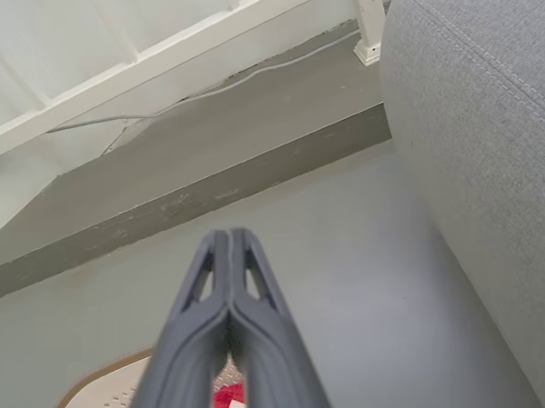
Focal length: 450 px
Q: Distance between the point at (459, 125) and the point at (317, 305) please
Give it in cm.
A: Approximately 33.3 centimetres.
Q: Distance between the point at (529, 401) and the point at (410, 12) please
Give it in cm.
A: Approximately 37.3 centimetres.
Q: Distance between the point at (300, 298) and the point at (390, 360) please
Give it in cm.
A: Approximately 14.2 centimetres.
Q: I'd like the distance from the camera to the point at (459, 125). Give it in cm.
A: Approximately 33.2 centimetres.
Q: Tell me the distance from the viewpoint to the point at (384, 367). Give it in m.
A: Approximately 0.513 metres.
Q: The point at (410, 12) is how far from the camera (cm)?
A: Approximately 40.4 centimetres.
